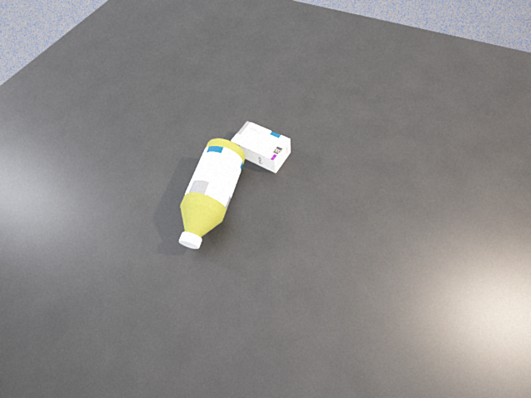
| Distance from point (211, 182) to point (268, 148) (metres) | 0.12 m |
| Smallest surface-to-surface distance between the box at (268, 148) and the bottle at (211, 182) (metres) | 0.01 m |
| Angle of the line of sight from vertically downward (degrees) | 29° |
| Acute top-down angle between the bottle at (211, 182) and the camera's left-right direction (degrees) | 75° |
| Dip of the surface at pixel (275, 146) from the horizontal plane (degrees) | 0° |
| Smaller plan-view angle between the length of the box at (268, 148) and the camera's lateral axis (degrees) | 32° |
